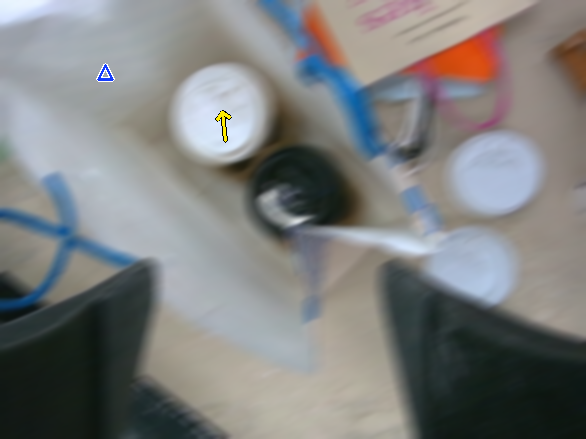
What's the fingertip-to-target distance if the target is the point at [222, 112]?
237 mm
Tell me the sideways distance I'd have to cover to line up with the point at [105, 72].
131 mm left
